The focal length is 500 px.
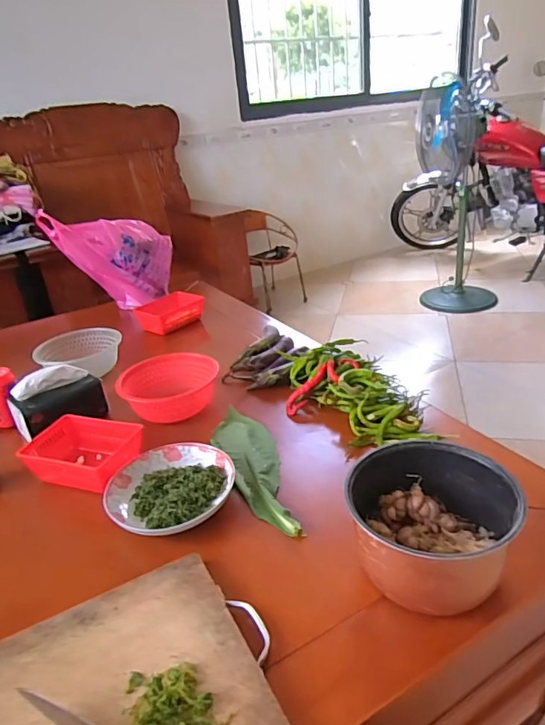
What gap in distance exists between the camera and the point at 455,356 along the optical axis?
210.4cm

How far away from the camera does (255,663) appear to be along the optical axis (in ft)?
1.510

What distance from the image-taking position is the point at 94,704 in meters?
0.433

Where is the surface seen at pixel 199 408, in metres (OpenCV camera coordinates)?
(-0.132, 0.083, 0.906)

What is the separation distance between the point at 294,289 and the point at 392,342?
628mm

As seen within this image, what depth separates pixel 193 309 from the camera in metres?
1.291

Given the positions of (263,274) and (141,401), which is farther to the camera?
(263,274)

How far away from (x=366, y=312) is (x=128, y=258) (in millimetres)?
1685

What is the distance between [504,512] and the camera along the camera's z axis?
52.8cm

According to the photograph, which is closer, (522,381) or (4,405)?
(4,405)

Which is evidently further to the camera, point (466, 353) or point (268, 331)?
point (466, 353)

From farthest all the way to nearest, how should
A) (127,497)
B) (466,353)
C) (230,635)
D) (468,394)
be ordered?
1. (466,353)
2. (468,394)
3. (127,497)
4. (230,635)

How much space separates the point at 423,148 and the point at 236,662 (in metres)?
2.531

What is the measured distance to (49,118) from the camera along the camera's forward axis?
2.434 meters

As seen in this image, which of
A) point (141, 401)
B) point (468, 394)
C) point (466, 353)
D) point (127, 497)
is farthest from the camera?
point (466, 353)

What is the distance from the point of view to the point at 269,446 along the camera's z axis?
0.776 meters

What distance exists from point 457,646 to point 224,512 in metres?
0.305

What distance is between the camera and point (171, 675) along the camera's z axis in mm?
444

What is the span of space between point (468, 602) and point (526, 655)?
231mm

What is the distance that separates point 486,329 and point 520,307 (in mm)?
234

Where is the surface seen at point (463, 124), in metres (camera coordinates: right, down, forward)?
(0.886, -1.106, 2.347)

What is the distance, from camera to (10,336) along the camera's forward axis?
55.34 inches

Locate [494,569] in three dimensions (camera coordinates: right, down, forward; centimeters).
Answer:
(21.8, 20.3, 49.2)
